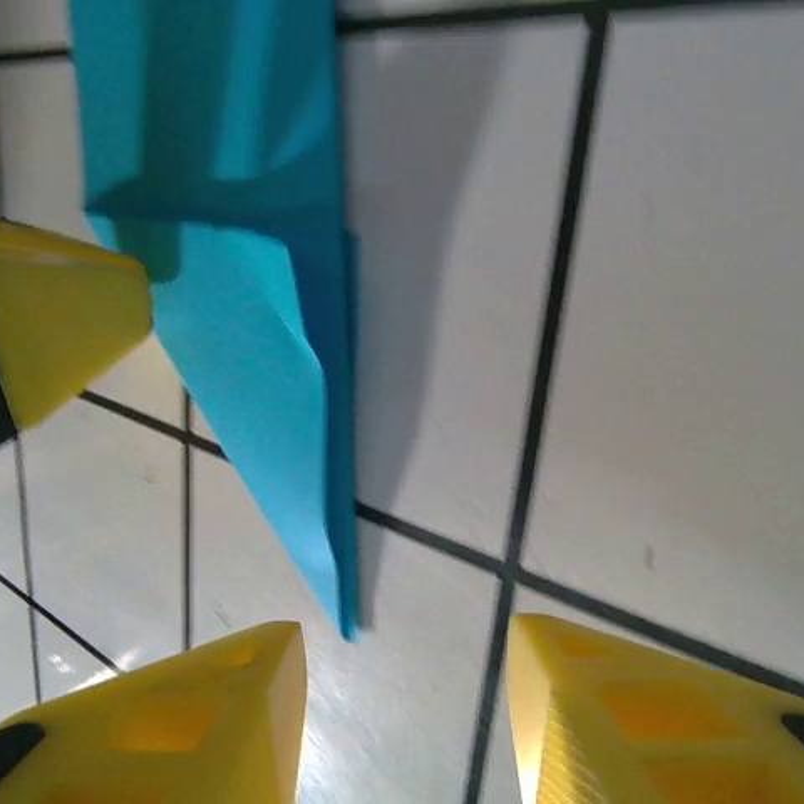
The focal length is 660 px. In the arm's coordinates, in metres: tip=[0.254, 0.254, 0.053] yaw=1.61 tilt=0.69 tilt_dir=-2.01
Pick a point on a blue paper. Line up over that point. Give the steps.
Blue paper: at (208, 99)
Where the gripper would land: (534, 554)
Offset right in the image ≈ -0.080 m
Offset up in the image ≈ 0.097 m
Image right, in the arm's axes = (cos(yaw), sin(yaw)) = (cos(1.61), sin(1.61)) = (-0.039, 0.999)
Image up, in the arm's axes = (-sin(yaw), cos(yaw)) = (-0.999, -0.039)
Move = offset right × image right + offset up × image up = -0.080 × (-0.039, 0.999) + 0.097 × (-0.999, -0.039) = (-0.094, -0.084) m
Target = tip + move = (0.254, 0.254) + (-0.094, -0.084) = (0.160, 0.170) m
Length of the move = √((-0.094)² + (-0.084)²) = 0.126 m
Lined up already (within 0.02 m)? 0.126 ≥ 0.02, so no
